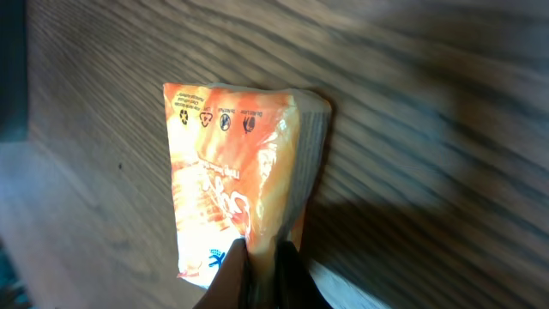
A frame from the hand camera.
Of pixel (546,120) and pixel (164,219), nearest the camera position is pixel (546,120).
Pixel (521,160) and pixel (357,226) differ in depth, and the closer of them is pixel (521,160).
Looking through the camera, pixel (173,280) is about 6.2 inches away.
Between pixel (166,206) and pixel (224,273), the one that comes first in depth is pixel (224,273).
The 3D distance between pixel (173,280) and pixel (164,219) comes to 1.4 inches.
